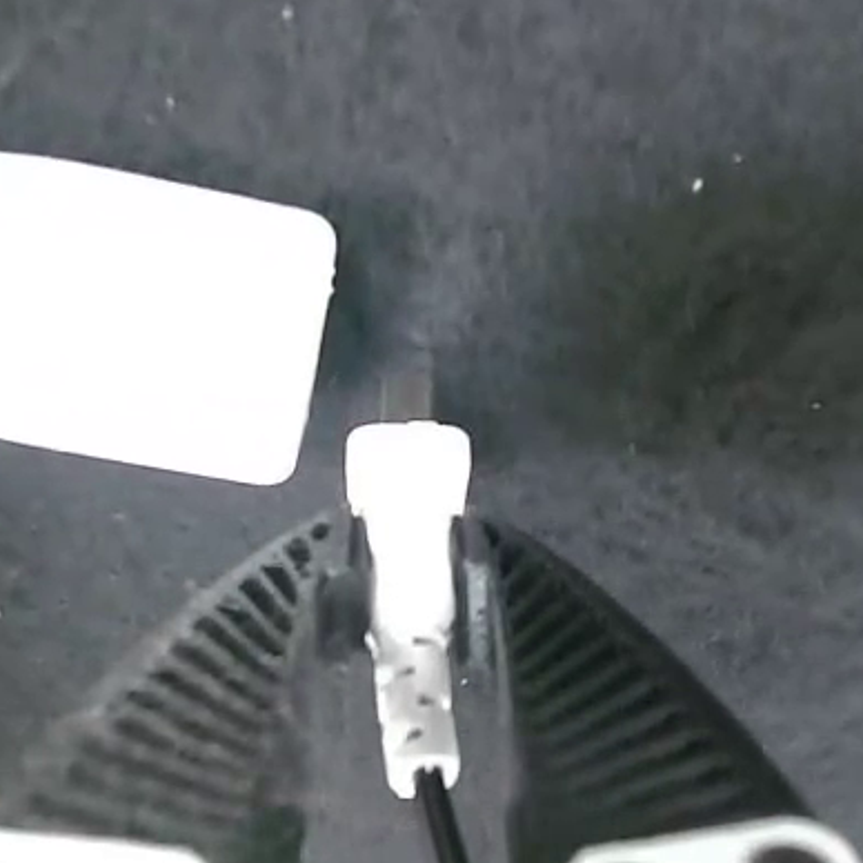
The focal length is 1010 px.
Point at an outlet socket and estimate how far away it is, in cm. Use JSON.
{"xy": [81, 316], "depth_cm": 10.9}
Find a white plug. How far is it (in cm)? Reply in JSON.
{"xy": [408, 479], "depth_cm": 12.2}
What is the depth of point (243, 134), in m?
0.112
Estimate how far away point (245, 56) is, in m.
0.106
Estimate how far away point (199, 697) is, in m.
0.095
